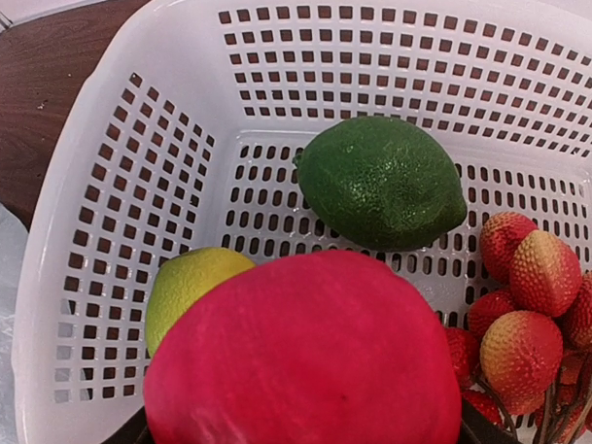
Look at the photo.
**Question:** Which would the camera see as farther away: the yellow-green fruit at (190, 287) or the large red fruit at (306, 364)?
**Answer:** The yellow-green fruit

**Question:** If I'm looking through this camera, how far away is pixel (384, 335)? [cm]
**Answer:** Approx. 6.4 centimetres

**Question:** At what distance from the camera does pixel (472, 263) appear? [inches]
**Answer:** Approx. 7.0 inches

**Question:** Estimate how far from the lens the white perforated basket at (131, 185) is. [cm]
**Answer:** Approx. 15.0 centimetres

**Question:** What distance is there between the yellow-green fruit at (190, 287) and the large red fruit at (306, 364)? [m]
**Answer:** Approx. 0.081 metres

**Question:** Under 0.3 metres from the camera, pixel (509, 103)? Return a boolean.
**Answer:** True

